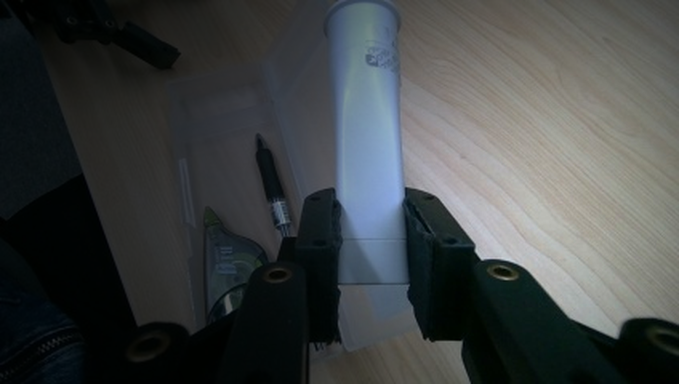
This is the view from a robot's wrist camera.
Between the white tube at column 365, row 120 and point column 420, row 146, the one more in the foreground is the white tube at column 365, row 120.
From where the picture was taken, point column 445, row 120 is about 26.1 cm away.
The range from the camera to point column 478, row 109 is 26.5 cm.
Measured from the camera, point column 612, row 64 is 28.6 cm away.
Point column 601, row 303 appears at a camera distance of 20.5 cm.
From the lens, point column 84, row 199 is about 32.2 cm away.
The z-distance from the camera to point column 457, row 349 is 19.3 cm.
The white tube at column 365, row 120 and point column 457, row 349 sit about 15.2 cm from each other.
